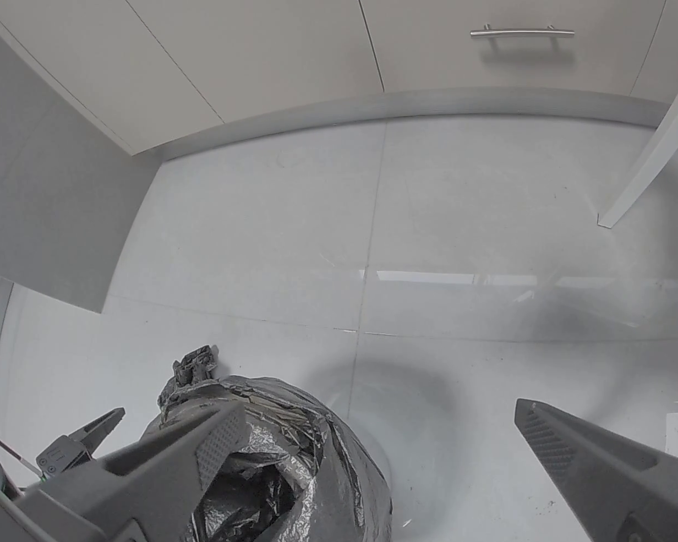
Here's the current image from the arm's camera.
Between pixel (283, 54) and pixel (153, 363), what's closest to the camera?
Pixel (283, 54)
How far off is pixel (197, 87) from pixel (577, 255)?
30.7 inches
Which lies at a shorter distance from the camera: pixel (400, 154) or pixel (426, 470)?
Pixel (426, 470)
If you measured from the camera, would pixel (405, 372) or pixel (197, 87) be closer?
Pixel (405, 372)
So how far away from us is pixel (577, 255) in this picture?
14.0 inches
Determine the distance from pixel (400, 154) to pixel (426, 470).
21.6 inches
